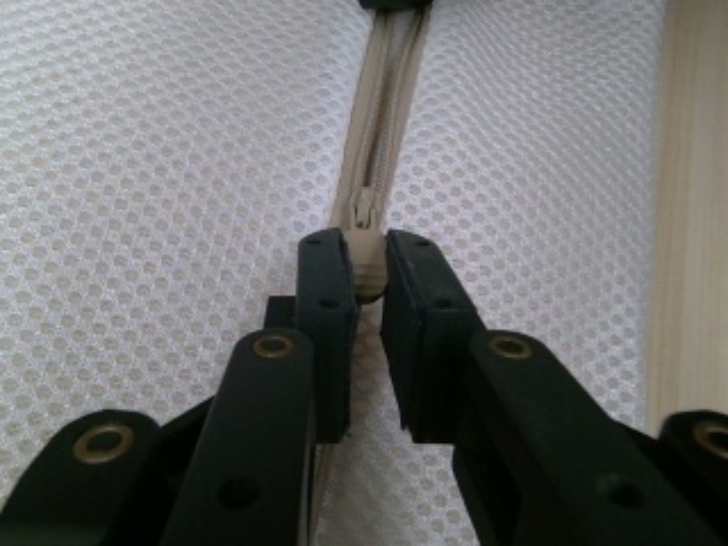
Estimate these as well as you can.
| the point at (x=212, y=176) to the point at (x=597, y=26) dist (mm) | 131 |
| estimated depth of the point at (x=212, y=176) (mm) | 124 |
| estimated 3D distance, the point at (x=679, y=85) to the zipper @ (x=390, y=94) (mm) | 94 |
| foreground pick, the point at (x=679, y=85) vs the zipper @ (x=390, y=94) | zipper @ (x=390, y=94) |
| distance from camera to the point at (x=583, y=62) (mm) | 156 |
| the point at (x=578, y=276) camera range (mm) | 135 |
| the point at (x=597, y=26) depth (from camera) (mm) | 162 |
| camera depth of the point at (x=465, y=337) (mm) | 76 |
